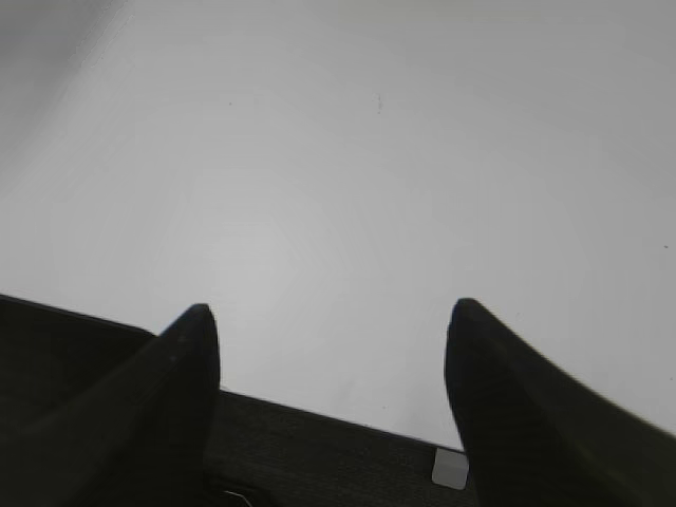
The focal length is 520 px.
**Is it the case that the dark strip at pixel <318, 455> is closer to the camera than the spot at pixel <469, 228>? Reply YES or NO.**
NO

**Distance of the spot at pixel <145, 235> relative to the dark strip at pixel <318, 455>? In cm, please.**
Looks like 67.4 centimetres.

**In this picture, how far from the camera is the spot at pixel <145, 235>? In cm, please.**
Around 35.5 centimetres.

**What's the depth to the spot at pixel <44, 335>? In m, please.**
Close to 1.029 metres.

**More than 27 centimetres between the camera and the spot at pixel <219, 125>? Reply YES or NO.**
YES

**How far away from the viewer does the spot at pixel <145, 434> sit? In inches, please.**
Roughly 3.1 inches.

